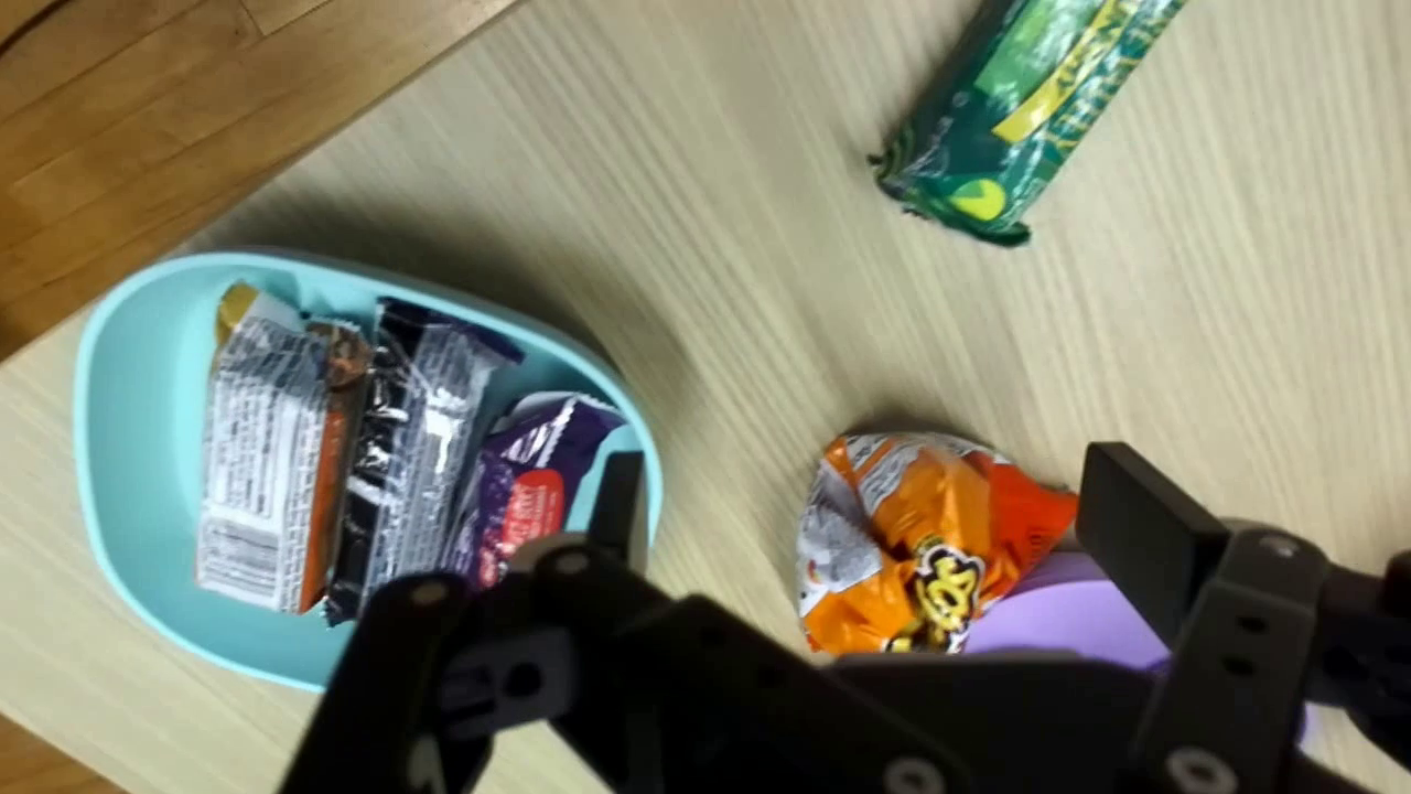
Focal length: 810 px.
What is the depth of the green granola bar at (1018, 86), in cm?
21.5
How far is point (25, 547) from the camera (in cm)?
32.7
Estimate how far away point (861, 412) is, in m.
0.286
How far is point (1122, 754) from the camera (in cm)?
8.1
